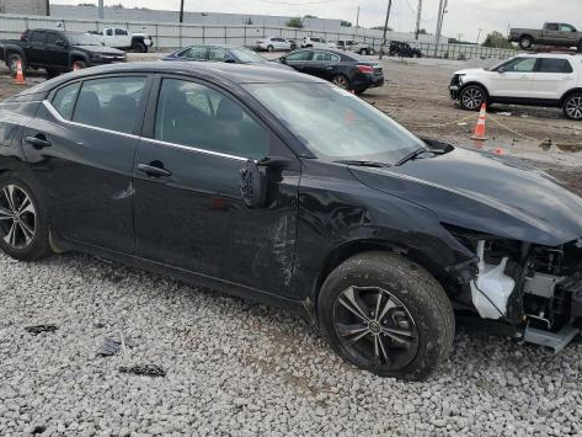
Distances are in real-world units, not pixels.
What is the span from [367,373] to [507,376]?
812mm

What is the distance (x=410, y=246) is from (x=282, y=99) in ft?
4.53

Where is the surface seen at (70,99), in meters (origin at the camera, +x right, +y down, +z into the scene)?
(-1.64, -0.89, 4.80)

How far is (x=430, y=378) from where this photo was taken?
11.6 feet

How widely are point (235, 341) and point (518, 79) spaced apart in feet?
52.6

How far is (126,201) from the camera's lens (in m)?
4.30

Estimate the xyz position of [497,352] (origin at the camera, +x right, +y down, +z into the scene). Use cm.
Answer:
(126, 82, 391)

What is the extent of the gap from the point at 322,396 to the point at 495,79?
1645 centimetres

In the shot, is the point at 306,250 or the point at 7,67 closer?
the point at 306,250

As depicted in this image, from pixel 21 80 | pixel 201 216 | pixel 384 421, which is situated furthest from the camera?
pixel 21 80

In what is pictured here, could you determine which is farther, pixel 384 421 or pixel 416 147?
pixel 416 147

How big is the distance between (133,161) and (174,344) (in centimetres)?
123

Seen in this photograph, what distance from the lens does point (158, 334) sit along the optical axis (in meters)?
4.03

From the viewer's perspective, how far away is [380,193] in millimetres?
3499

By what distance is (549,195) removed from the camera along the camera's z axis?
3.81 metres

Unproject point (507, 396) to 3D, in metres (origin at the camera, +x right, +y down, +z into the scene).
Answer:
(1.17, 0.96, 3.46)

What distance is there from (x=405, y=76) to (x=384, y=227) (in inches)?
1267

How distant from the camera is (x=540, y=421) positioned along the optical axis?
3.26 m

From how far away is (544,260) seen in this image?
3455mm

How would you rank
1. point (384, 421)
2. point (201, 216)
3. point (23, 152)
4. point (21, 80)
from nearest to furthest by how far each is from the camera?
1. point (384, 421)
2. point (201, 216)
3. point (23, 152)
4. point (21, 80)

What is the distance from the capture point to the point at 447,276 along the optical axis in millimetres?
3364

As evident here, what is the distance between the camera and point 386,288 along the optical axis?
3.41 metres

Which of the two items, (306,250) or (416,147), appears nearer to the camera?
(306,250)
